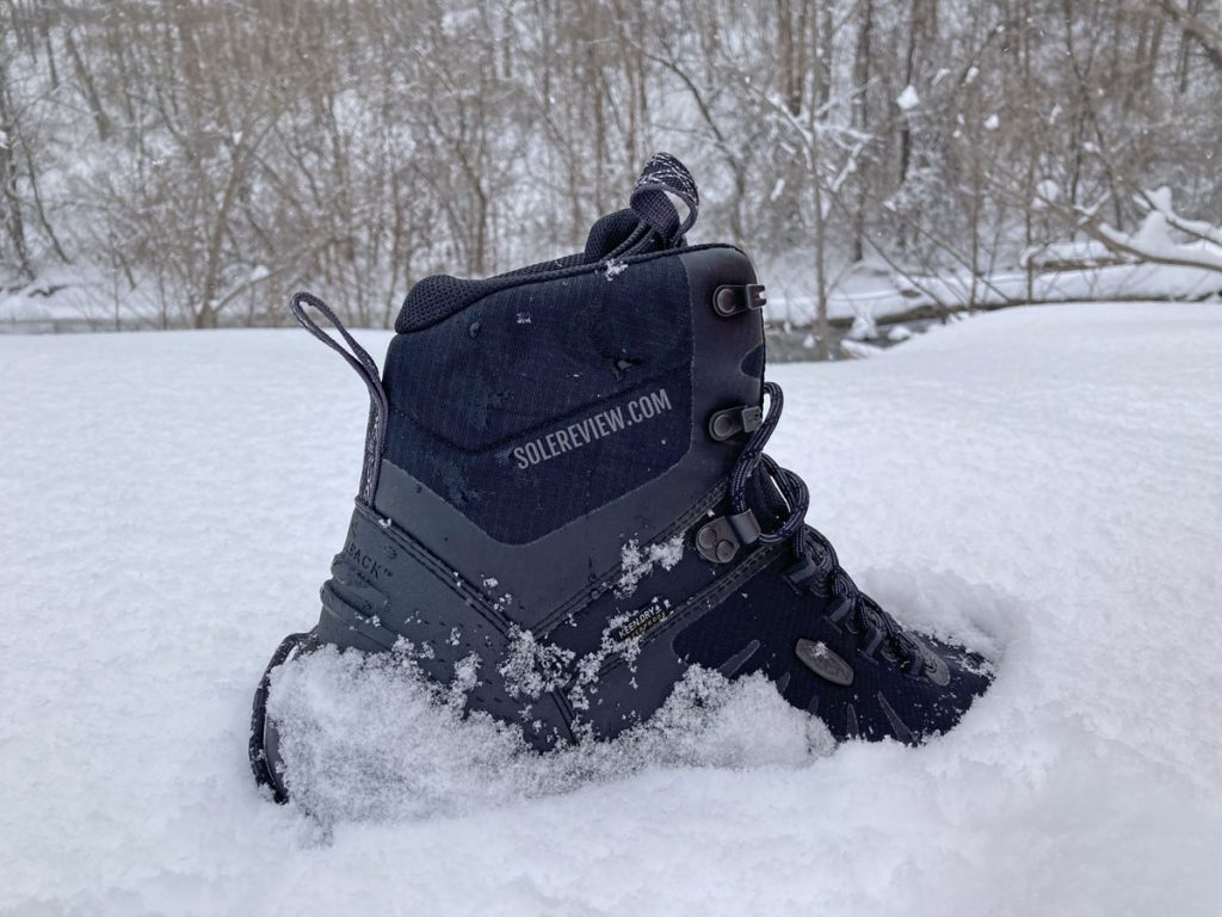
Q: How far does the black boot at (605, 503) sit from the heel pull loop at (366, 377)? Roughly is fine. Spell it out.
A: Four inches.
